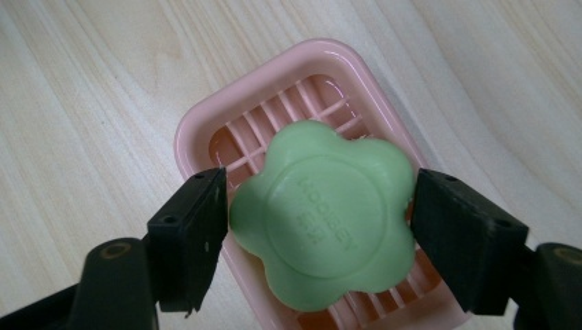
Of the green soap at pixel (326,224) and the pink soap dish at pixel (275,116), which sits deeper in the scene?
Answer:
The pink soap dish is further away.
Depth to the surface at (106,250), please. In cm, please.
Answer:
6.4 cm, roughly.
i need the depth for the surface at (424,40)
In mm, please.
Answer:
Close to 145 mm.
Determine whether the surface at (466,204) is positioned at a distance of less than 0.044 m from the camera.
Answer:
No.
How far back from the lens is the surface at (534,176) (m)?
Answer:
Roughly 0.138 m from the viewpoint.
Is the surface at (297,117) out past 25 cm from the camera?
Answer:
No.
